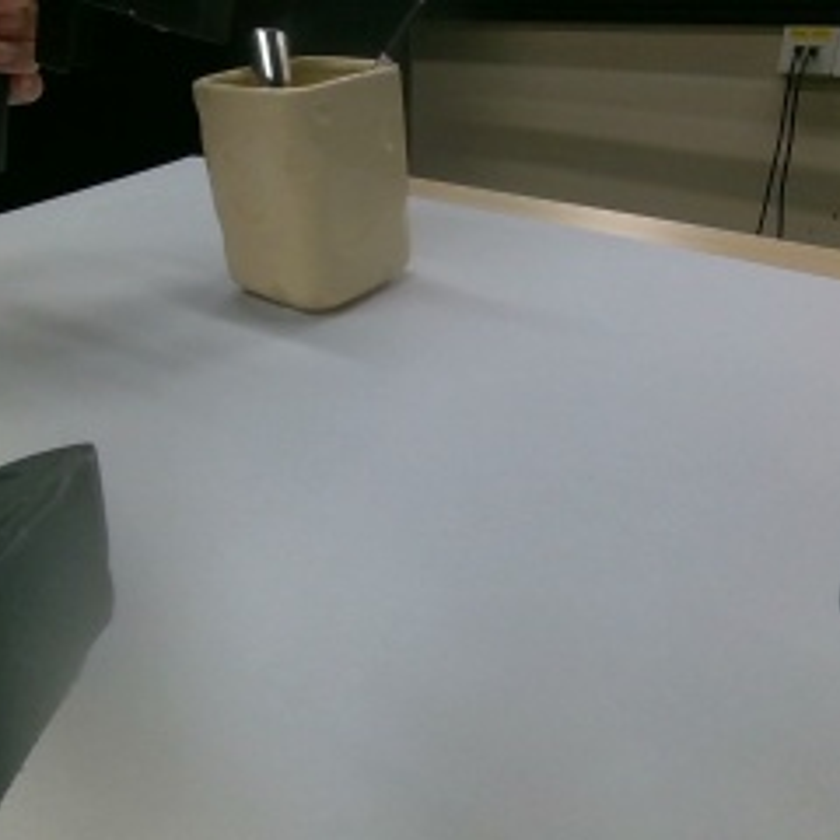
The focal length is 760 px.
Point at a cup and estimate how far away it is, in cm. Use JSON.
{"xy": [309, 180], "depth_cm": 34.5}
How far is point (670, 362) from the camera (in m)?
0.322
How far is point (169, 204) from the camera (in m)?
0.571
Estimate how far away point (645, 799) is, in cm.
16.4
